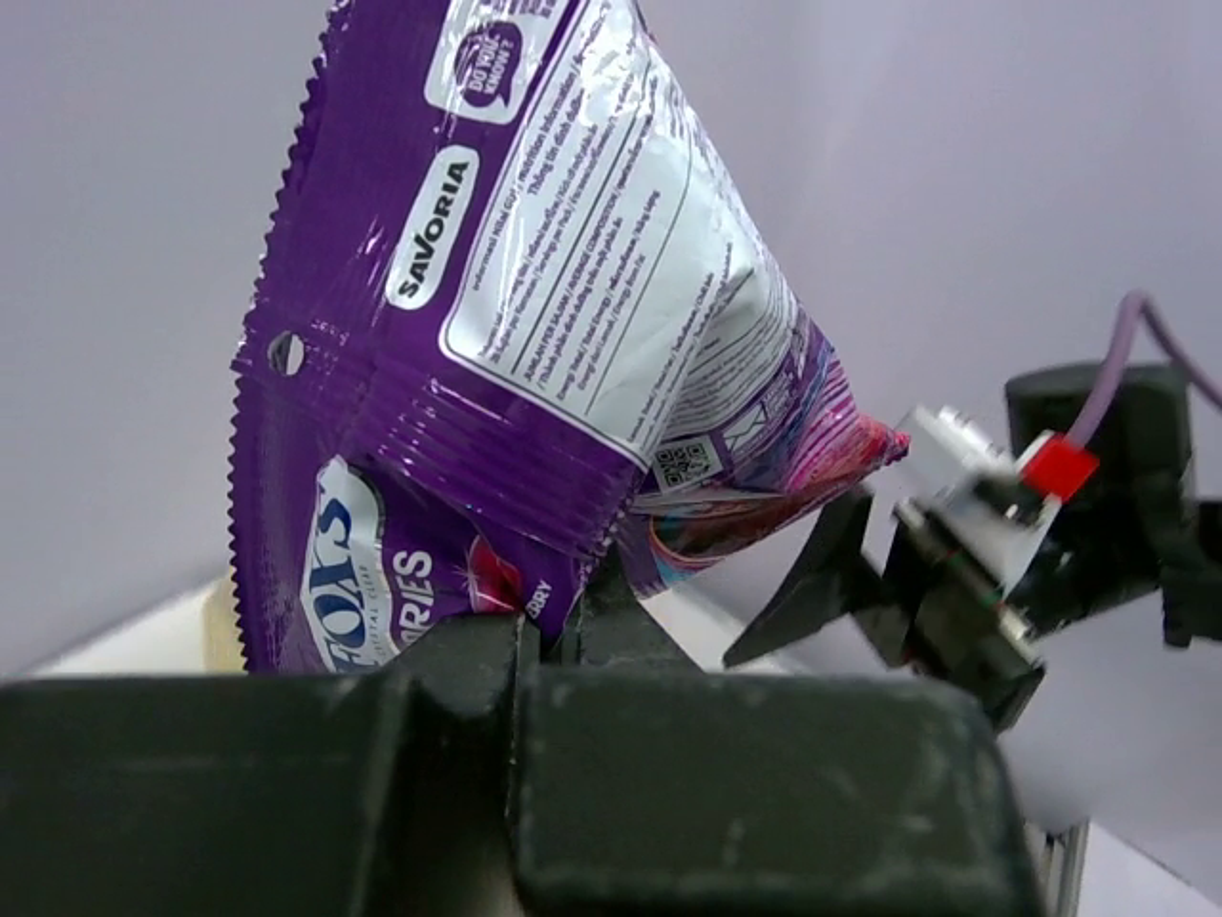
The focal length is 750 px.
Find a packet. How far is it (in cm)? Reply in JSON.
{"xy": [510, 262], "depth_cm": 9.0}
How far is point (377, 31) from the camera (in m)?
0.09
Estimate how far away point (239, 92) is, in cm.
46.0
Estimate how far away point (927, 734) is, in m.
0.03
